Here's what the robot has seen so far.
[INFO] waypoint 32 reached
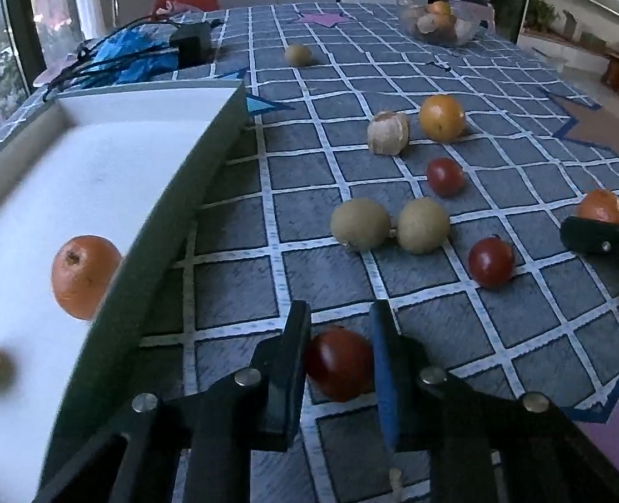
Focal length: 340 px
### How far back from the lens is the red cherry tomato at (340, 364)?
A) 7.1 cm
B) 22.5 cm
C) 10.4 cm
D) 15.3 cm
C

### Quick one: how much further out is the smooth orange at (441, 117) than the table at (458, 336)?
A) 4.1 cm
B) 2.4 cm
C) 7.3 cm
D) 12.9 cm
C

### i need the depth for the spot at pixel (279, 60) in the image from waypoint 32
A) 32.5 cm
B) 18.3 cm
A

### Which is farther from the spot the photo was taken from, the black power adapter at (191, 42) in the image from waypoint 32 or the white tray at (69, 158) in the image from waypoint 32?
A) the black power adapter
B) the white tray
A

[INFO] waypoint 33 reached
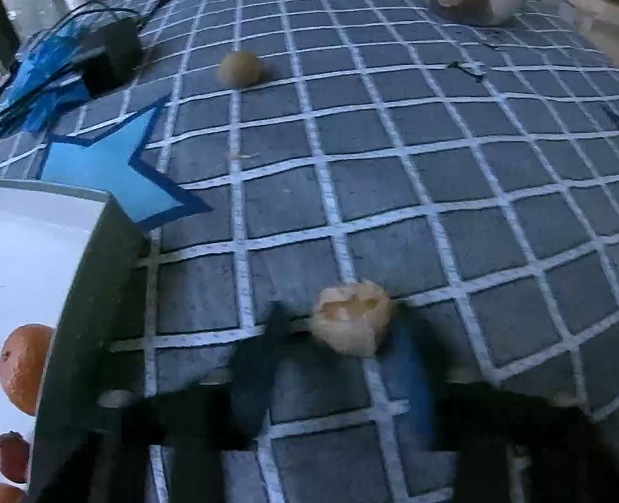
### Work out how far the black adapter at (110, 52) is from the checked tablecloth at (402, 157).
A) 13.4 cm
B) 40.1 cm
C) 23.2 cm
C

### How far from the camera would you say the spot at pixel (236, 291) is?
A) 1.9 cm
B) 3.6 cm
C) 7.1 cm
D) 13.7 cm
D

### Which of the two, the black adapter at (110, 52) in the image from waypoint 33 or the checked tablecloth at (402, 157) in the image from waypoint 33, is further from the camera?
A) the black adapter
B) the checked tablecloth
A

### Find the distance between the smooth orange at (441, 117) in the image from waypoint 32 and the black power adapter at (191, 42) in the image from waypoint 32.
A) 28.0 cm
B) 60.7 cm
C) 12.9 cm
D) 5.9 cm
A

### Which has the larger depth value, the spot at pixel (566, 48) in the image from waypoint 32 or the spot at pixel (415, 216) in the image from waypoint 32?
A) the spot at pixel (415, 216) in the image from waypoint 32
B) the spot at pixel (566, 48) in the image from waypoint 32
B

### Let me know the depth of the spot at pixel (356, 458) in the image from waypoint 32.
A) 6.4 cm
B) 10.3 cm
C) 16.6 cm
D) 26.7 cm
B

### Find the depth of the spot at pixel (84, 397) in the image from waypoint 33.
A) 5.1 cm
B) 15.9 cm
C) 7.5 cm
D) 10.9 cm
D

